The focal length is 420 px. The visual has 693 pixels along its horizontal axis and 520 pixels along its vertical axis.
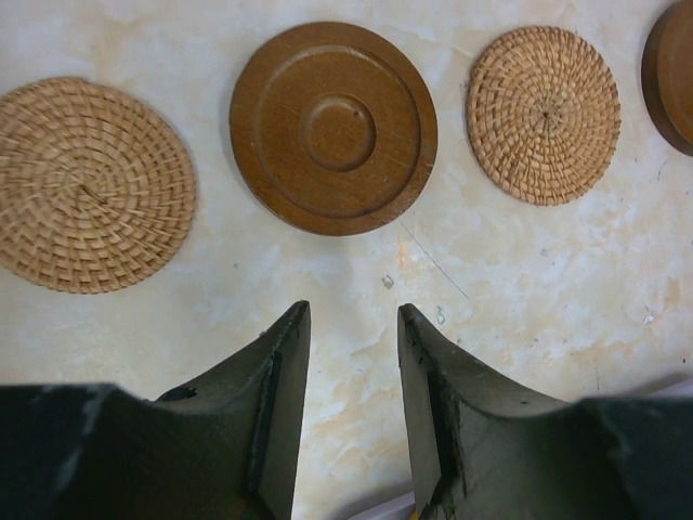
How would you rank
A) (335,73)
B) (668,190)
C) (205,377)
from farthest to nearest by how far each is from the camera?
1. (668,190)
2. (335,73)
3. (205,377)

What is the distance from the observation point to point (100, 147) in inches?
7.70

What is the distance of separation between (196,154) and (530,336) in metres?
0.22

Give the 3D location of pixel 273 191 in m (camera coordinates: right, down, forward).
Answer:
(-0.039, -0.035, 0.212)

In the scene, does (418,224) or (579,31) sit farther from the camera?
(579,31)

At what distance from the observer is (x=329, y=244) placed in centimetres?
22.9

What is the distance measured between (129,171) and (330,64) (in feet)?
0.37

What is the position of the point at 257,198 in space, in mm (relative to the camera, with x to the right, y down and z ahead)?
(-49, -32, 217)

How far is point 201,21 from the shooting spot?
20.8 centimetres

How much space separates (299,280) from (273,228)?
1.20 inches

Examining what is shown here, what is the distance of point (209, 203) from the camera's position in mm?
213

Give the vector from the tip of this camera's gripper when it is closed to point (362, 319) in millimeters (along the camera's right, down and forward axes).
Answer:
(5, 13, 86)

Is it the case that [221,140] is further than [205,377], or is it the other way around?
[221,140]

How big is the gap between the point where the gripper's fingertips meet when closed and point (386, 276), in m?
0.09

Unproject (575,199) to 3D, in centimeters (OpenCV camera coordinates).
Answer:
(14.1, -3.8, 26.5)

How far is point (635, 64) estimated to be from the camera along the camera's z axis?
0.27 meters

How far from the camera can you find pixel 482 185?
249 mm

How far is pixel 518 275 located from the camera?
0.26 m

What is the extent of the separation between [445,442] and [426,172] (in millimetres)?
180

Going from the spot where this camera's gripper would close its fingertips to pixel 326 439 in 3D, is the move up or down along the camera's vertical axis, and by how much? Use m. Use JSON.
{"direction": "down", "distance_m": 0.080}

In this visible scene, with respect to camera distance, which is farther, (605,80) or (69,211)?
(605,80)

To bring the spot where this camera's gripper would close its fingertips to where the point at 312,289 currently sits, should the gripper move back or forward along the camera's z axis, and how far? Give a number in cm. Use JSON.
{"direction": "forward", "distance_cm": 7.8}

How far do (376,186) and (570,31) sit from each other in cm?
16.3

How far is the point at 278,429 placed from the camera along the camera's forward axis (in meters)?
0.09

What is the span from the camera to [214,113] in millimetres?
212

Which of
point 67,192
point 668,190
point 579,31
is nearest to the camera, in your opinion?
point 67,192

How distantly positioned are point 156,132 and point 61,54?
5.4cm
